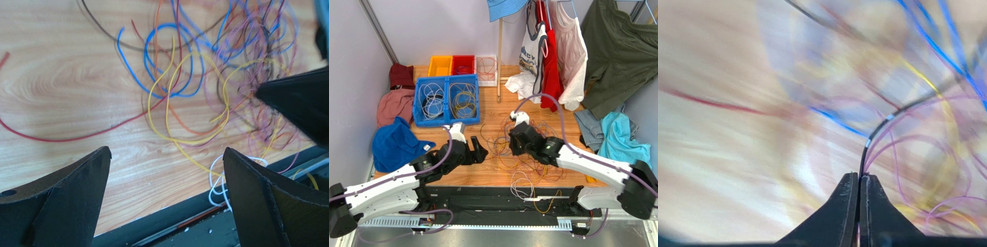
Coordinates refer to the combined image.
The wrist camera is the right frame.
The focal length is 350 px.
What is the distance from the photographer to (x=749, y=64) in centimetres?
26.6

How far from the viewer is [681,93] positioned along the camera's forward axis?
28.4 cm

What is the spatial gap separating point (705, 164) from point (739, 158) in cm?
3.0

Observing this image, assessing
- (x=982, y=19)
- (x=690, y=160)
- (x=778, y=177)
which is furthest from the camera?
(x=690, y=160)

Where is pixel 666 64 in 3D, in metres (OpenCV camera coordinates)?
(-0.121, -0.046, 0.286)

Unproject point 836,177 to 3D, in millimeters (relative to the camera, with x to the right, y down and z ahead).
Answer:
(11, 39, 251)

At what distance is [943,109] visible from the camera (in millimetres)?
226

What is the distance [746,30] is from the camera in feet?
0.870

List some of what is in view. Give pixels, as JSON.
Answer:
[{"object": "dark wire", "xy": [870, 140]}]

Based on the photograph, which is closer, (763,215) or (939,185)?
(939,185)

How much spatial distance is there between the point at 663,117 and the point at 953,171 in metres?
0.228

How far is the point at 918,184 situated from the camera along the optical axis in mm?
234

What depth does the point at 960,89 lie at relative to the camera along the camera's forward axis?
0.222 meters

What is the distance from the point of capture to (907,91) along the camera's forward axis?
233 mm

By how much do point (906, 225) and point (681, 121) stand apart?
241 mm

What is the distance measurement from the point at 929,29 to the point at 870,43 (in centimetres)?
4.0

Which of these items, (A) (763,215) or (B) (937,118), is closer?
(B) (937,118)

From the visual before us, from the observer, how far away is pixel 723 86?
27.3 centimetres
